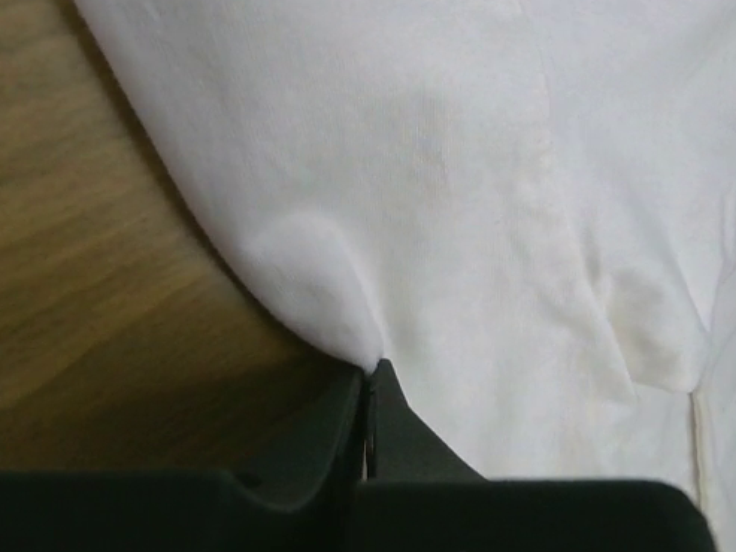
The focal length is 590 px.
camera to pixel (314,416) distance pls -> 10.1 cm
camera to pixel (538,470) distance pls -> 19.1 cm
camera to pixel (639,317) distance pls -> 19.8 cm
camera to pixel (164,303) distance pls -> 11.7 cm
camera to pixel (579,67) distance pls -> 16.2 cm
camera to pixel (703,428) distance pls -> 26.7 cm
